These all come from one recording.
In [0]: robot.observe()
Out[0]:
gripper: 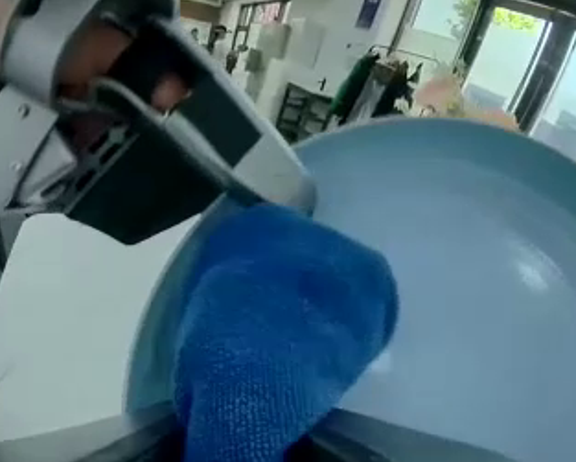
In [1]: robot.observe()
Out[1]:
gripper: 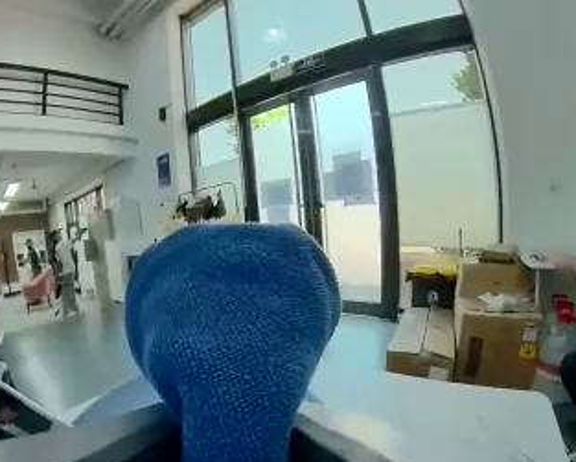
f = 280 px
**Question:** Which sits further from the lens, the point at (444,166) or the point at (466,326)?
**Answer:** the point at (444,166)

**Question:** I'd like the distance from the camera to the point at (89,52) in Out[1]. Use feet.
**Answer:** 11.3 feet

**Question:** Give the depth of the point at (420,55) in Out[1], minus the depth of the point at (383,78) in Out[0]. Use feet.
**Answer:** -1.5 feet

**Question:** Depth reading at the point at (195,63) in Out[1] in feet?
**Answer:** 12.1 feet

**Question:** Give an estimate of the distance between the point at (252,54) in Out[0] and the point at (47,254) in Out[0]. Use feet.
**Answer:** 16.7 feet

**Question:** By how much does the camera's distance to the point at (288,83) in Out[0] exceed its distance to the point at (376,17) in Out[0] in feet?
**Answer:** 3.2 feet

